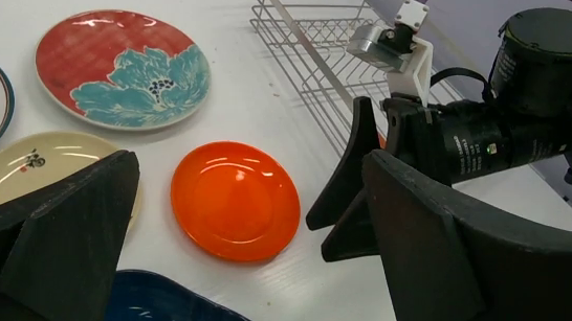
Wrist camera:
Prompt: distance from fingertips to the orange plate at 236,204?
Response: 13.0 in

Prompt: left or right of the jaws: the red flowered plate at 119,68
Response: left

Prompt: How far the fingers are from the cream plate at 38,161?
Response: 13.9 in

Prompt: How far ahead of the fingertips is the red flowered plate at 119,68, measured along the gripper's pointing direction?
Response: 11.7 in

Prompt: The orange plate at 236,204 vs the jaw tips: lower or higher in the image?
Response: lower

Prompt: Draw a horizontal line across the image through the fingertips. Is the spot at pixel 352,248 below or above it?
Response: below

